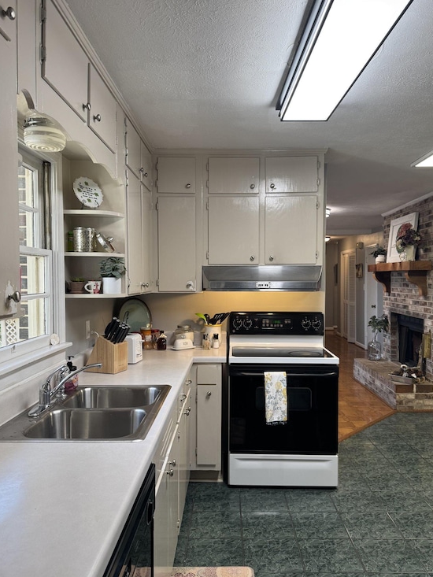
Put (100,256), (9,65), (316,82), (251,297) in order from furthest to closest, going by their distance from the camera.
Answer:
(251,297) > (100,256) > (316,82) > (9,65)

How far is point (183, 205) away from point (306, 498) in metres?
2.30

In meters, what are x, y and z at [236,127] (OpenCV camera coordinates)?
(0.13, -1.06, 2.79)

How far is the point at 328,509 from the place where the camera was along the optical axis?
103 inches

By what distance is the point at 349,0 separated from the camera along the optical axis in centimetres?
136

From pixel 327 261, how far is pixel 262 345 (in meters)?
7.75

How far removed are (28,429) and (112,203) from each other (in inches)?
54.5

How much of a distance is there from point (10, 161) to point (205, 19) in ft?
3.35

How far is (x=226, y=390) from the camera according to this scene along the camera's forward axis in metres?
3.09

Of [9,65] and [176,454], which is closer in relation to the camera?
[9,65]

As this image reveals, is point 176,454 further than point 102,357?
No

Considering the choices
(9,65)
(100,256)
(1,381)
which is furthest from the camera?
(100,256)

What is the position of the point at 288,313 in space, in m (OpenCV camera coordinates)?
(0.58, 0.20, 3.35)

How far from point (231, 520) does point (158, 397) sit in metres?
1.11

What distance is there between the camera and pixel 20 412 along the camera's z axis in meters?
1.72

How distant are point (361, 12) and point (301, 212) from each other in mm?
1895

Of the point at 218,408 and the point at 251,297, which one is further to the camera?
the point at 251,297

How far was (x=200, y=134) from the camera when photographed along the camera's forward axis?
2.96 meters

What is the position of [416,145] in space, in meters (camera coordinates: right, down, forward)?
(1.49, -1.06, 3.11)

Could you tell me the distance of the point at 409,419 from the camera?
435 centimetres

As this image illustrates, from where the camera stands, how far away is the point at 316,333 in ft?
10.9

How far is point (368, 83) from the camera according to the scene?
2.13 m

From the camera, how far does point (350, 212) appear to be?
19.9 ft
